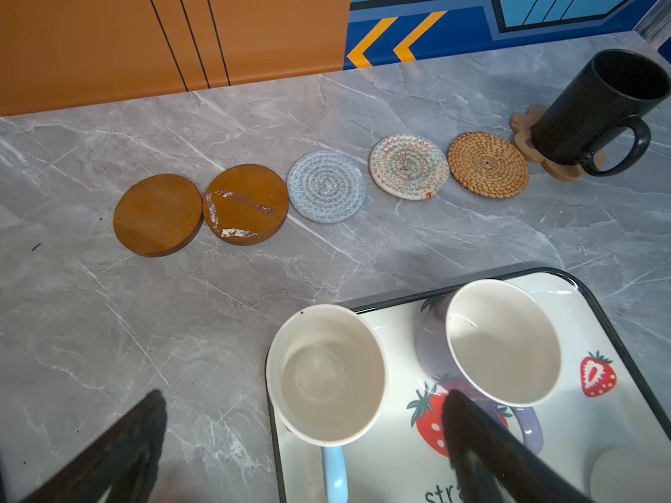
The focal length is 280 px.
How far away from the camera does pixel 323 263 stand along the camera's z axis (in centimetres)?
33.7

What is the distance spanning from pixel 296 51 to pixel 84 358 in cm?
49.5

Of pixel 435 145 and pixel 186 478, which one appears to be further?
pixel 435 145

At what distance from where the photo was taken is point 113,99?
431mm

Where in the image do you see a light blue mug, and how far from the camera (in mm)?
[324,374], 279 mm

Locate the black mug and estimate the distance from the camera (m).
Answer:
(597,108), 0.354 m

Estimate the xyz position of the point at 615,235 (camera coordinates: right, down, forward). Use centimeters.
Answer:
(34.2, -1.9, 38.9)

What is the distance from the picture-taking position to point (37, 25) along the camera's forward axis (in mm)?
326

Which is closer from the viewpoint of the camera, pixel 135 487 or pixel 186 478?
pixel 135 487

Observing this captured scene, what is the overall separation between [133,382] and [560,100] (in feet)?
1.930

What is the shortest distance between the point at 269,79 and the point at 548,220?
0.463 metres

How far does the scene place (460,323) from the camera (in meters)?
0.315

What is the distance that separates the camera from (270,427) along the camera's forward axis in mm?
267

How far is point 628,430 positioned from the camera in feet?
0.980

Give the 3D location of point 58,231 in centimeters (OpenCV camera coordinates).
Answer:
(-35.1, -2.3, 31.9)

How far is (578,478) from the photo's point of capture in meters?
0.279

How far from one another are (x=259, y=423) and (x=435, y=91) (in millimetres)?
504

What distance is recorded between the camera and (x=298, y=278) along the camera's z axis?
32.7 cm

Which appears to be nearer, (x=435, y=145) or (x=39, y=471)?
(x=39, y=471)
